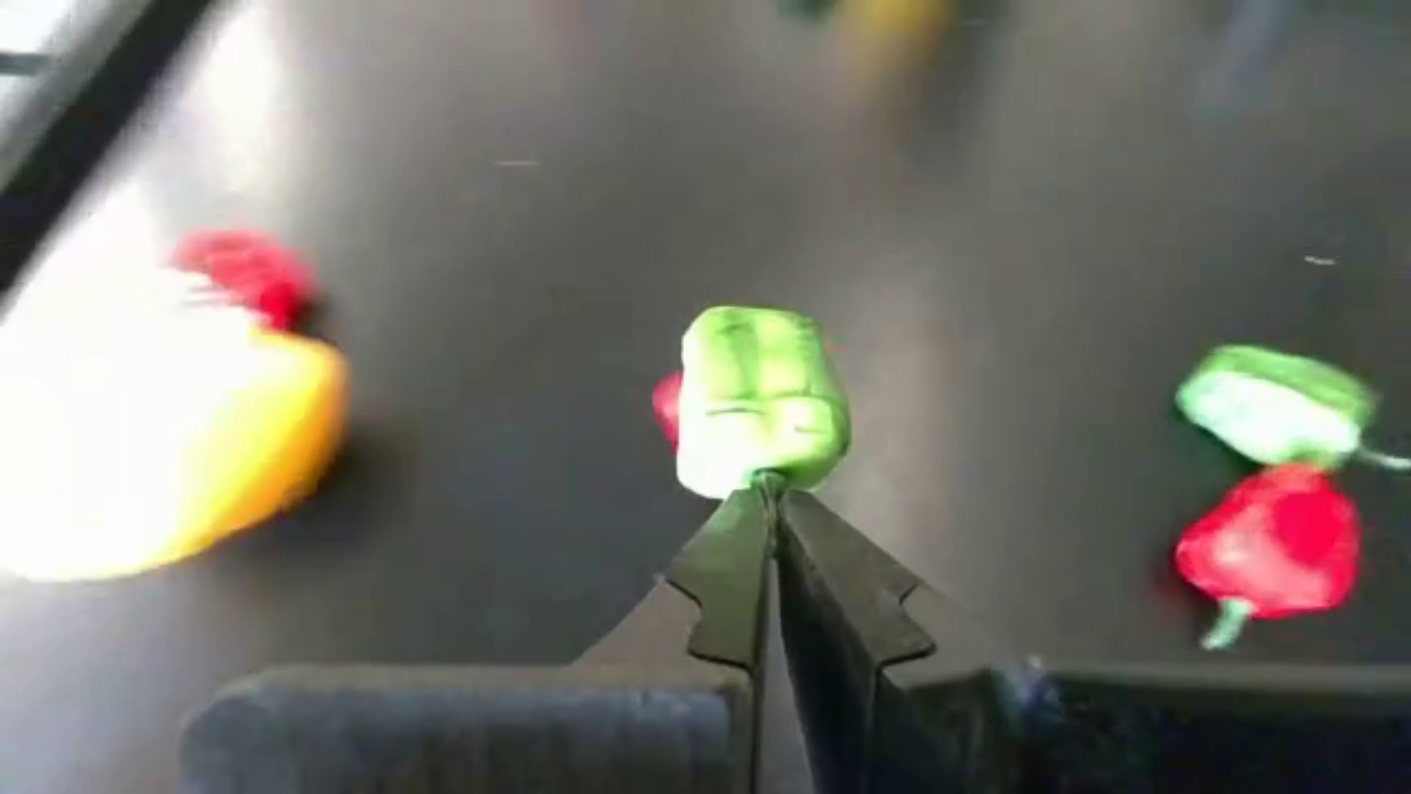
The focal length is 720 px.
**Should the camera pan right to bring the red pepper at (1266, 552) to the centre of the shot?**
yes

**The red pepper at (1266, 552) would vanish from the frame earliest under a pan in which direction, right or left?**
left

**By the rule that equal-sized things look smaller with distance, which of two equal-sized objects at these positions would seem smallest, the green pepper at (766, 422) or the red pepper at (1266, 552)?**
the red pepper

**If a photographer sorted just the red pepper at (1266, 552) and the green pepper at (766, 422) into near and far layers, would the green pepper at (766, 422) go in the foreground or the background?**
the foreground

